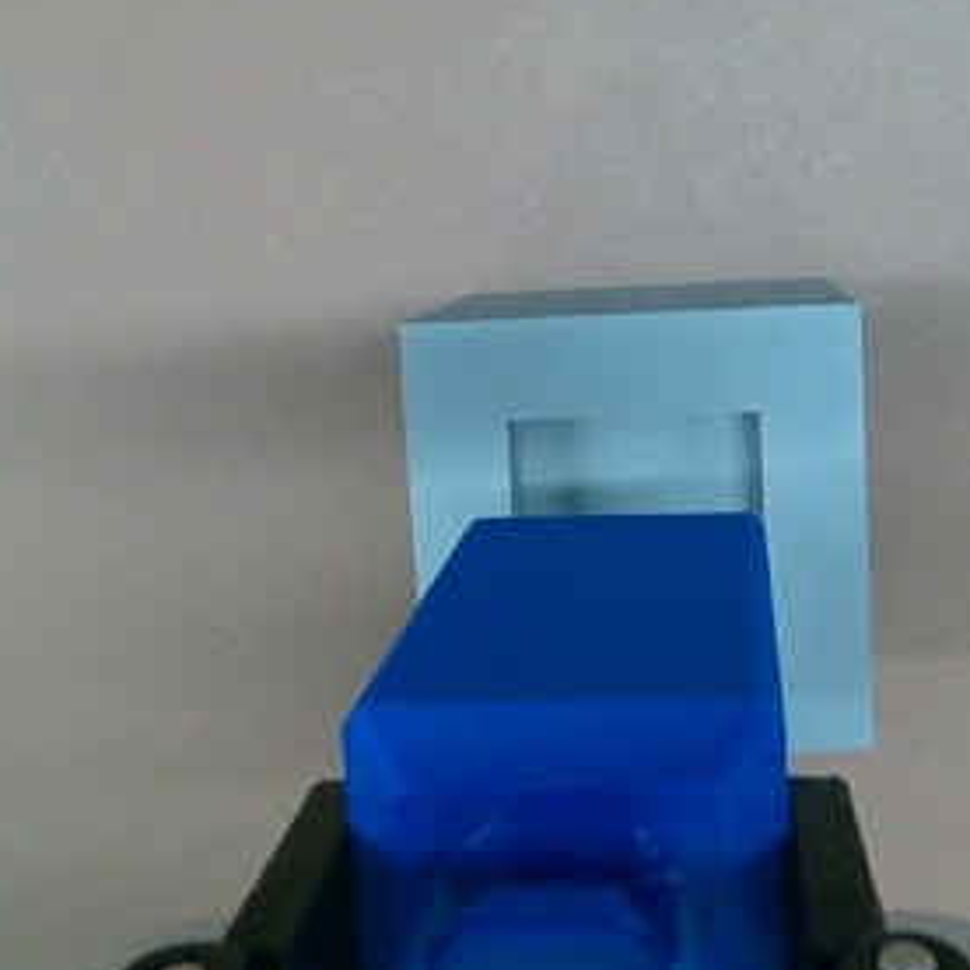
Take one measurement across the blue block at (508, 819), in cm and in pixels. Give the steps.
True size ≈ 4.5 cm
Edge pixels: (352, 822), (787, 816)
Size in pixels = √((787 - 352)² + (822 - 816)²) = 435 px
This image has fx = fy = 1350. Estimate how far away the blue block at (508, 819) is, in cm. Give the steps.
Distance = focal length × true size / size in pixels = 1350 × 4.5 / 435 = 14.0 cm
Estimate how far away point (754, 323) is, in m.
0.265
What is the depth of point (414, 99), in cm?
33.5
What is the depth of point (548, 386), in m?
0.266
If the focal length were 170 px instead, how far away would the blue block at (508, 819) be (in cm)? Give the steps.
Distance = focal length × true size / size in pixels = 170 × 4.5 / 435 = 1.8 cm
